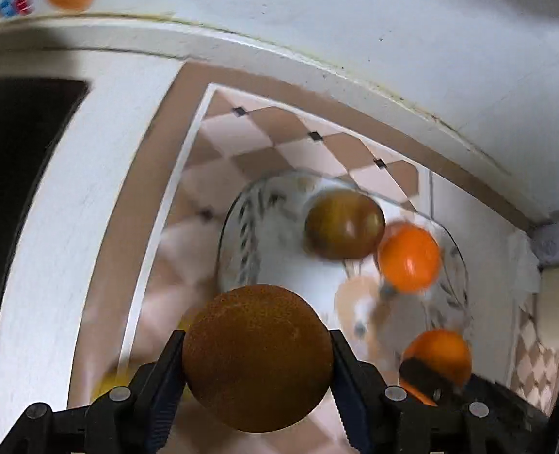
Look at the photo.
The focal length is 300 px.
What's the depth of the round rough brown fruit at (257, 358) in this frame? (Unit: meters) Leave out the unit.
0.084
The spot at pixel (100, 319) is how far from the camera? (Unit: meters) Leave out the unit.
0.196
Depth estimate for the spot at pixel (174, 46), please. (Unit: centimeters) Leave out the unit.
27.1
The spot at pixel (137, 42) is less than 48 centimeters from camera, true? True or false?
True.
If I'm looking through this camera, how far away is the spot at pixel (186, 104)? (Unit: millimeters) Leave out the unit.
271
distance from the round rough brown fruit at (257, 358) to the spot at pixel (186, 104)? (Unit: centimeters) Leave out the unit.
26.3
